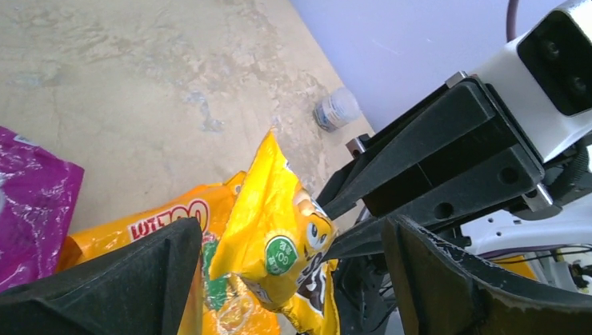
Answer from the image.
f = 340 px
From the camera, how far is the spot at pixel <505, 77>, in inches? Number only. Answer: 6.3
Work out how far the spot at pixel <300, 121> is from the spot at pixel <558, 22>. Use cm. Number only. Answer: 42.5
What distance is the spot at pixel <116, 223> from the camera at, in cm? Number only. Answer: 24.1
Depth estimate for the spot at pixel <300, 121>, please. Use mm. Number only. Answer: 542
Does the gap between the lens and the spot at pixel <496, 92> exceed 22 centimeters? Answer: Nope.
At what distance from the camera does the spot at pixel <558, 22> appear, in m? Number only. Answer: 0.128
